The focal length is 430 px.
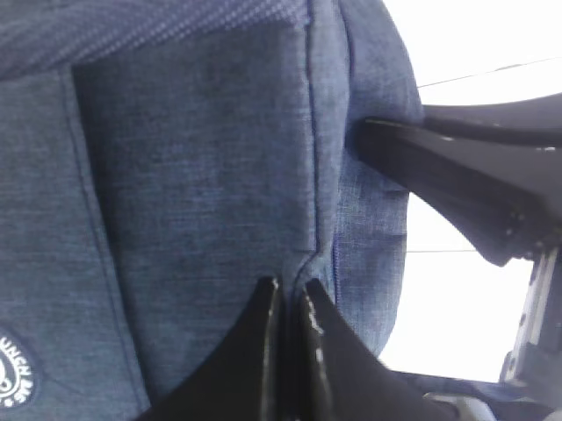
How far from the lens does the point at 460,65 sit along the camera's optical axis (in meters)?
0.634

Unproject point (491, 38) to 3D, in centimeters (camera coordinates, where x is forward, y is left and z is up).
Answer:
(60.6, -29.2, 22.0)

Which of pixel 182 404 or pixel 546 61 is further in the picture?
pixel 546 61

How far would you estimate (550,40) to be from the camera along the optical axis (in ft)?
1.883

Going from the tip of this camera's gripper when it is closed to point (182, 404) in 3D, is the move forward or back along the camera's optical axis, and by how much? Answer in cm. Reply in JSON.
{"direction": "back", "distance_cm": 5.6}

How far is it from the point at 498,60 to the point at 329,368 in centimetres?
64.8

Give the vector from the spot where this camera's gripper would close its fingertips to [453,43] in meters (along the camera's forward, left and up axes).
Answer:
(0.512, -0.247, 0.257)

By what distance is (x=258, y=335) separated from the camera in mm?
85

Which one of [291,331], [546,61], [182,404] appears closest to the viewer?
[182,404]

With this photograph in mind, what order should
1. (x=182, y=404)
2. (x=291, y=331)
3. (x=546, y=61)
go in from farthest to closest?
(x=546, y=61), (x=291, y=331), (x=182, y=404)

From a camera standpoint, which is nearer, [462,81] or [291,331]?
[291,331]

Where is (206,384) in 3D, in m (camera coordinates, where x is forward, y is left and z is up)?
(0.069, 0.012, -0.030)

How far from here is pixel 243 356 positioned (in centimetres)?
7.8

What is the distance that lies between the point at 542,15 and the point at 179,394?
67.6 centimetres

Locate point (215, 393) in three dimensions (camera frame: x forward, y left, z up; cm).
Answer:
(6.7, 1.0, -3.0)

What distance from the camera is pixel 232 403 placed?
2.51 inches

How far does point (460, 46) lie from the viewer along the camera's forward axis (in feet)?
2.061

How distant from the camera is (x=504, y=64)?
0.605 meters

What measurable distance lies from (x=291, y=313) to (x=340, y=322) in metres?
0.023

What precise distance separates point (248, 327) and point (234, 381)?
0.062ft

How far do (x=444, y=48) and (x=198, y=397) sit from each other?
67.4 cm

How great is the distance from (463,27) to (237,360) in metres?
0.663

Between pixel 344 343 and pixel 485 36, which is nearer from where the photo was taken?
pixel 344 343

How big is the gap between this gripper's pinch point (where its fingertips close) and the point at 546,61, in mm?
616

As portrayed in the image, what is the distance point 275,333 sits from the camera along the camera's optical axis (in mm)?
95

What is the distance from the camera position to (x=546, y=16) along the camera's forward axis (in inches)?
22.48
